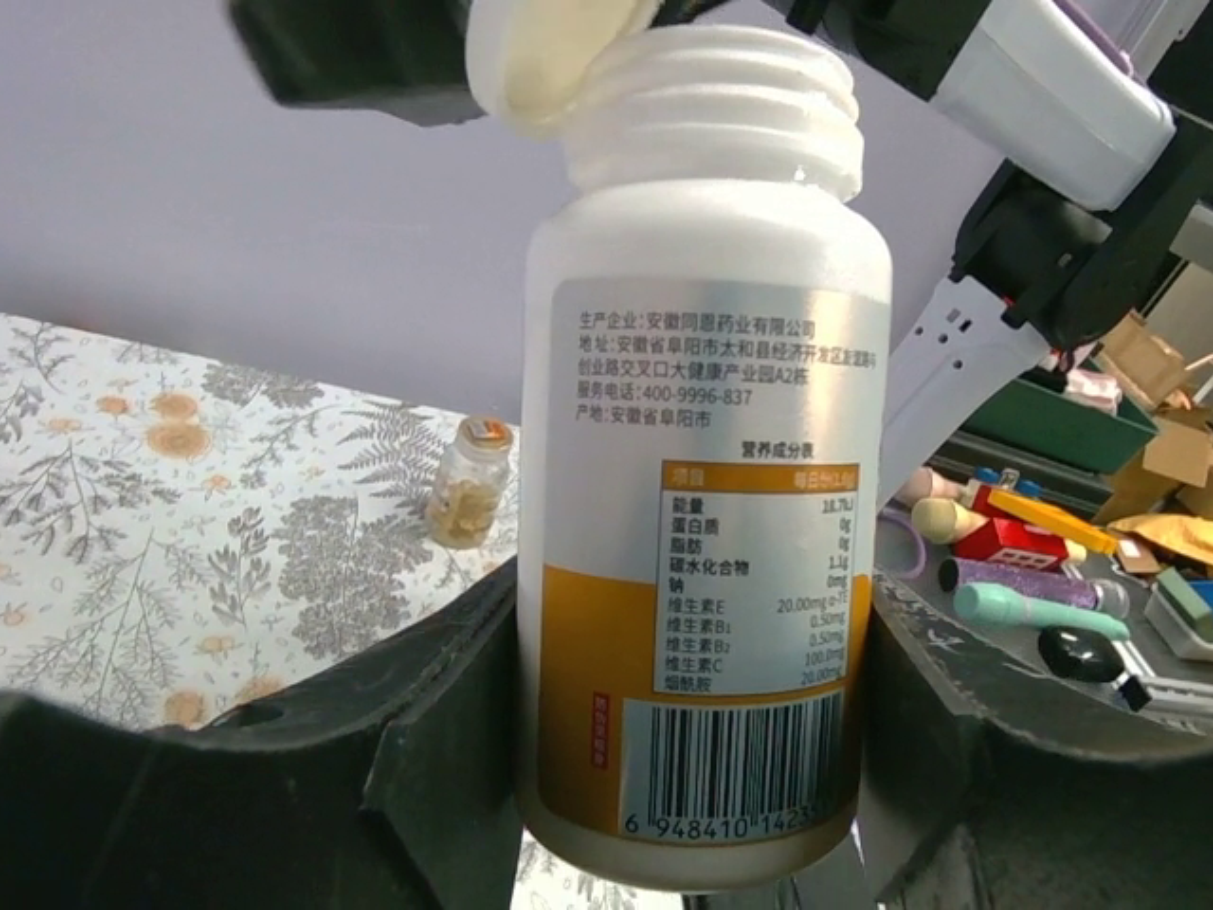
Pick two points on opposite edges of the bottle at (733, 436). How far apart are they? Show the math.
True span ≈ 4.5 cm
Opposite edges: (522, 451), (880, 426)
Apparent span = √((880 - 522)² + (451 - 426)²) = 359 px
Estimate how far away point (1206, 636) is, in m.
2.70
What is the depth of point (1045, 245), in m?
0.44
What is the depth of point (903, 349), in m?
0.49
